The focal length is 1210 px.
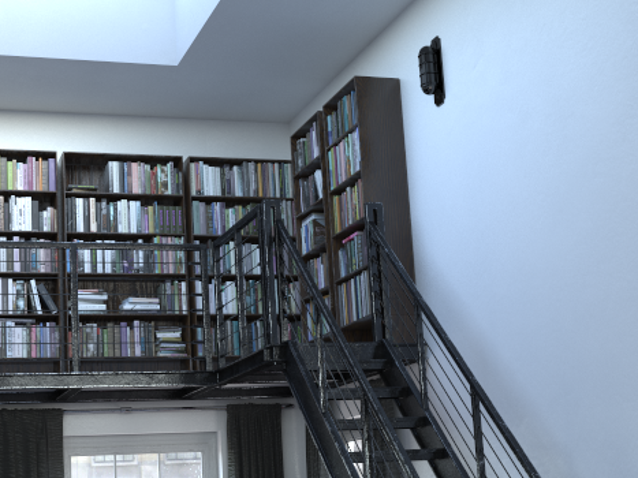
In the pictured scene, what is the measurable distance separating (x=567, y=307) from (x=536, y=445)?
72 centimetres

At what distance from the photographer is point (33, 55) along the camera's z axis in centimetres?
763

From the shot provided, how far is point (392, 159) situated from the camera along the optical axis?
725 centimetres

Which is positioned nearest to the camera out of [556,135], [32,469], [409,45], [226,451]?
[556,135]

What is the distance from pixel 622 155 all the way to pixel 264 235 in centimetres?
226

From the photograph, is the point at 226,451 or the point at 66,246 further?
the point at 226,451

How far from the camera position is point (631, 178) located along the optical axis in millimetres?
5172

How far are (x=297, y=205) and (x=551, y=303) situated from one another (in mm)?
2868

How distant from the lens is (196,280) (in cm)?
780

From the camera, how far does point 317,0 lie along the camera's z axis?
23.4 feet

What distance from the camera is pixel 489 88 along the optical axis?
6.34 metres

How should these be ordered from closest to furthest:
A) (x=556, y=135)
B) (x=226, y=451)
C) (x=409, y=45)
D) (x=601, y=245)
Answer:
1. (x=601, y=245)
2. (x=556, y=135)
3. (x=409, y=45)
4. (x=226, y=451)

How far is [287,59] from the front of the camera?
315 inches

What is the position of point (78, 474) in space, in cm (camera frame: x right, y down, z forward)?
(-167, 164, 828)

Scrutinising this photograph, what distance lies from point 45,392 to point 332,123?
267 cm

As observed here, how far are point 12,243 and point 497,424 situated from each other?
339cm

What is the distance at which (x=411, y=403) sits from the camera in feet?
21.2

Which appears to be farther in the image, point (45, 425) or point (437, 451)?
point (45, 425)

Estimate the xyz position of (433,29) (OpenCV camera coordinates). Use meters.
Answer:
(0.65, -1.19, 6.98)

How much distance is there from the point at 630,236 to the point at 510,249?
1001 millimetres

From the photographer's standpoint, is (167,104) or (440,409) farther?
(167,104)

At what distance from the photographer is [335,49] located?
789 cm

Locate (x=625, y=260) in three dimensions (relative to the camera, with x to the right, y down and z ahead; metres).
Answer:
(1.29, 0.09, 5.20)
